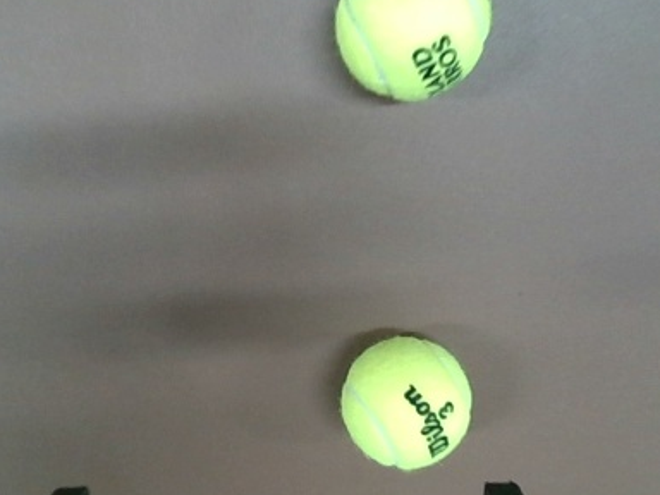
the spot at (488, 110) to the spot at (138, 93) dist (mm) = 179
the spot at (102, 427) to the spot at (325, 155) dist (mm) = 209
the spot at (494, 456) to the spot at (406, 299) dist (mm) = 113
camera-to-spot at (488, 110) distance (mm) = 340
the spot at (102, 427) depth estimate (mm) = 394
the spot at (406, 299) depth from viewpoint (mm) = 369
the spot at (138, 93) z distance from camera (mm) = 341
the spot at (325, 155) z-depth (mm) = 348
